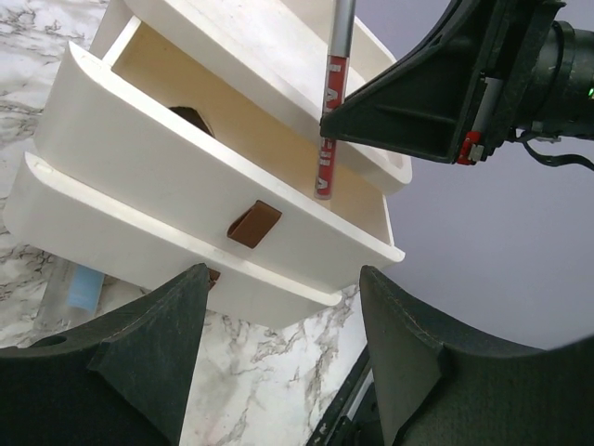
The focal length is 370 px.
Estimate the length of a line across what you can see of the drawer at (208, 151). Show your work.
Physical size ≈ 26.0 cm
Endpoints: (58, 74), (399, 250)
Size in pixels = √((399 - 58)² + (250 - 74)²) = 384 px
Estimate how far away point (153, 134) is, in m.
0.20
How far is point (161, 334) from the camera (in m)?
0.10
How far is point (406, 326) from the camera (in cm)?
8.6
